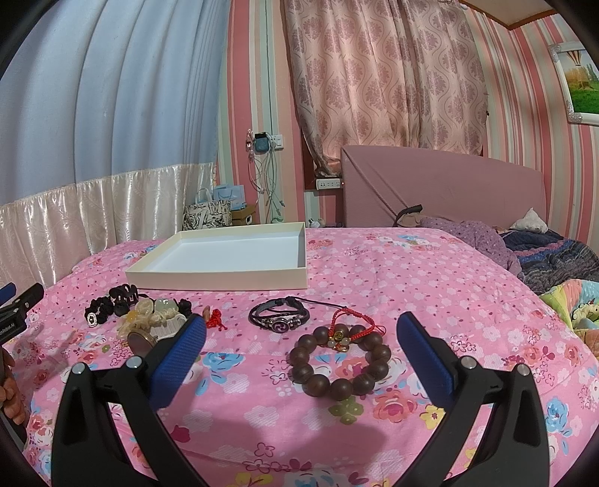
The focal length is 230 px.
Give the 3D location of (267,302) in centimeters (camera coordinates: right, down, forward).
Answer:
(-4.3, 7.4, 29.2)

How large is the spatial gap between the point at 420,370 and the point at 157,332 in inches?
9.61

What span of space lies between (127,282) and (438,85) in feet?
6.129

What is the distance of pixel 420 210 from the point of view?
1237 mm

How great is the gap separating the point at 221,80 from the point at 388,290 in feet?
5.089

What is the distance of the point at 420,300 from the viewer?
0.883 feet

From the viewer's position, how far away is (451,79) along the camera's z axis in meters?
0.996

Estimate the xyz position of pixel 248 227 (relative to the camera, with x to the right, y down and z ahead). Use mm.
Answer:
(-125, -43, 549)

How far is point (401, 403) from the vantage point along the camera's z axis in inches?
5.52

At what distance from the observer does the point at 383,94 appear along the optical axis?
1116 mm

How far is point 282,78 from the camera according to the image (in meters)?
1.151

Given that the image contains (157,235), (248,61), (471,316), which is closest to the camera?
(471,316)

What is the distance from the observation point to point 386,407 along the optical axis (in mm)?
141

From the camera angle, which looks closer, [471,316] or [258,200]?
[471,316]

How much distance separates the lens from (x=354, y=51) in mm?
1022

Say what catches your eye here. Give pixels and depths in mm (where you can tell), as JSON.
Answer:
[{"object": "wooden bead bracelet", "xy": [313, 374]}, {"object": "red string bracelet", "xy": [355, 326]}, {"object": "pink headboard", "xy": [441, 187], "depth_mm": 1230}, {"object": "black cord bracelet", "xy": [278, 318]}, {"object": "round brown disc", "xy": [140, 343], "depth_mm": 184}, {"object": "white tray", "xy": [217, 278], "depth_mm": 327}]

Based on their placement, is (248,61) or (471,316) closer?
(471,316)

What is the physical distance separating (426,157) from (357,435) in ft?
4.935
